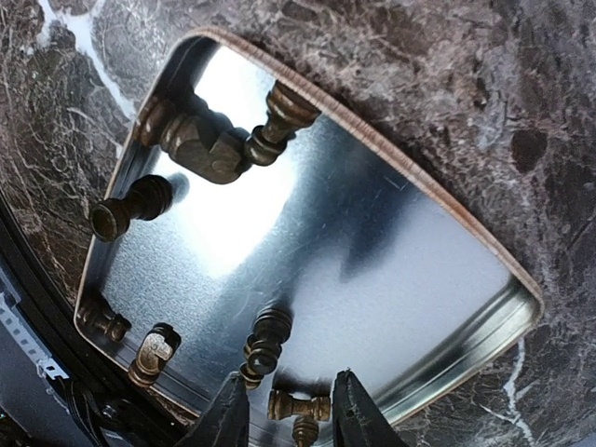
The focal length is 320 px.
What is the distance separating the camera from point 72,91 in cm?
10.7

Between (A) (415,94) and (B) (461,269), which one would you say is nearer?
(A) (415,94)

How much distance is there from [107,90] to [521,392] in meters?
0.260

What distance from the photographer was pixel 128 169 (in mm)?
106

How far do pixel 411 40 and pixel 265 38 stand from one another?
4.6 centimetres

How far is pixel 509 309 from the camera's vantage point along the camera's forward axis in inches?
4.31

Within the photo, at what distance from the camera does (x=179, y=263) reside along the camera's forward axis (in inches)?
5.13

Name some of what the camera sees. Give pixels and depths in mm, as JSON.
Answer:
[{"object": "shallow square tray", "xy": [372, 242], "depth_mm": 112}]

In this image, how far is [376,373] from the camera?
0.139 metres

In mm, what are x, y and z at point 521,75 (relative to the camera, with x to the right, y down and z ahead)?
(79, -50, 80)

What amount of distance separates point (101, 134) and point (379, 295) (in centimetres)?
13.1

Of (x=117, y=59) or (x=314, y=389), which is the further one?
(x=314, y=389)

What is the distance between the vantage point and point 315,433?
0.157m

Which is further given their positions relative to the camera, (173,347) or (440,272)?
(173,347)

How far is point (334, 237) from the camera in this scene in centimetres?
11.4

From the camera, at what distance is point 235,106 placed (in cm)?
10.0

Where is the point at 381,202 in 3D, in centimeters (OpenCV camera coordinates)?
(3.2, -0.7, 10.6)

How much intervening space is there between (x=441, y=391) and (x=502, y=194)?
0.302ft
